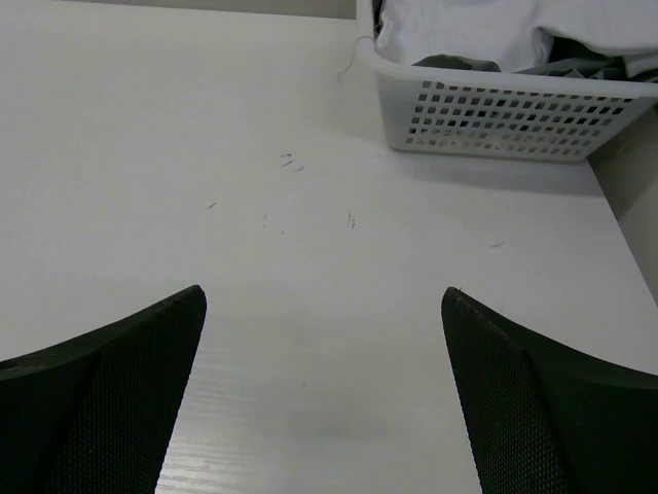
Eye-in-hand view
Distance of the spot at (418, 69) from the lens?
[a] 19 centimetres [b] 29 centimetres
Answer: b
distance from camera to the spot at (227, 272)?
[a] 30 centimetres [b] 96 centimetres [c] 65 centimetres [d] 44 centimetres
Answer: a
Let me know the depth of the spot at (113, 389).
[a] 6 centimetres [b] 9 centimetres [c] 4 centimetres
Answer: b
I'd like the distance from the camera to the spot at (183, 408).
[a] 11 centimetres [b] 24 centimetres
Answer: b
